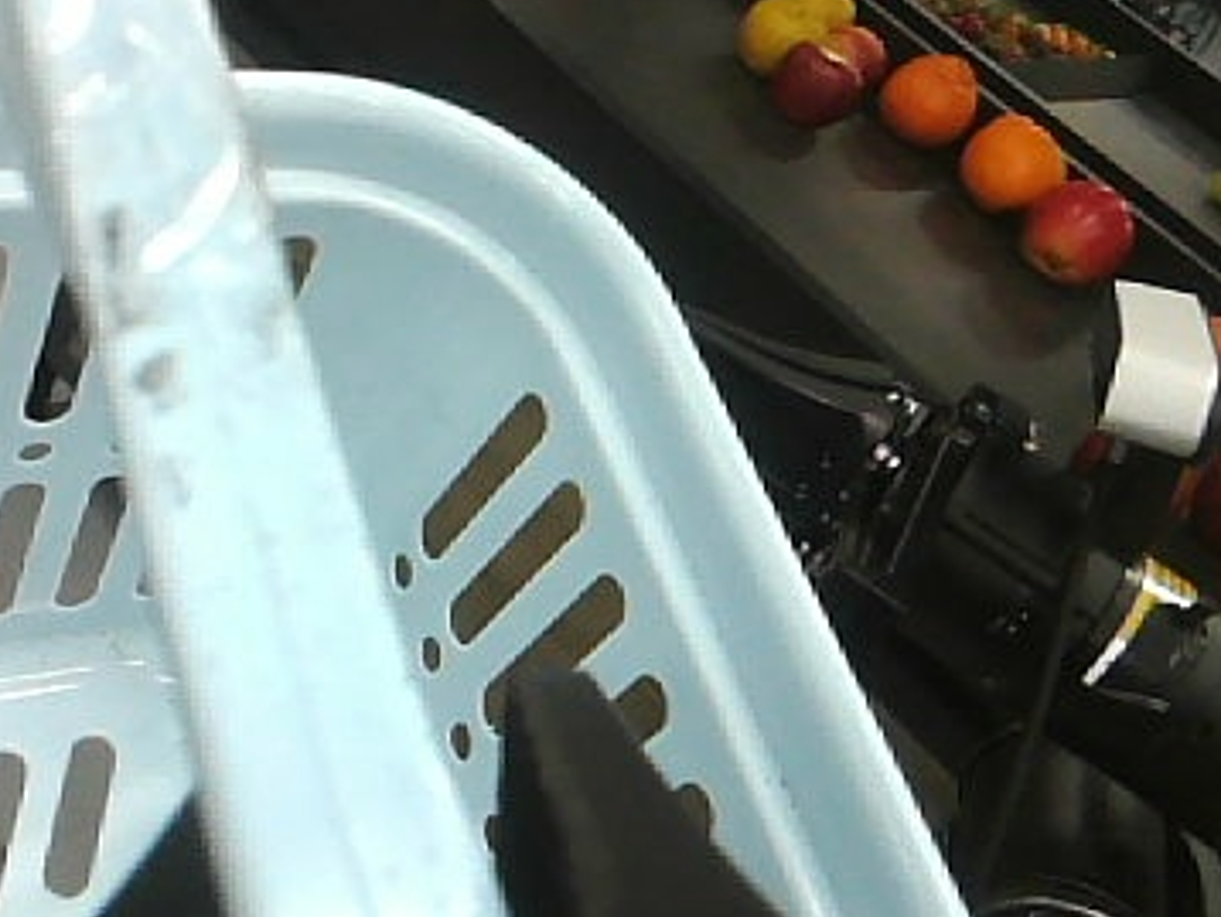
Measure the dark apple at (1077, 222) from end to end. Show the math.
True span ≈ 9.3 cm
Edge pixels: (1077, 182), (1077, 284)
Span in the image = 284 - 182 = 102 px
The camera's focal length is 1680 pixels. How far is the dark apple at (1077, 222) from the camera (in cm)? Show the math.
Distance from the camera = focal length × true span / span in the image = 1680 × 9.3 / 102 = 153.2 cm
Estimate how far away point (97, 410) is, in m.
0.296
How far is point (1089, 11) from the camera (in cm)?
235.8
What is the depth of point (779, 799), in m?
0.229
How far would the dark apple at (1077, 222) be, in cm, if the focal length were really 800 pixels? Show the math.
Distance from the camera = focal length × true span / span in the image = 800 × 9.3 / 102 = 72.9 cm
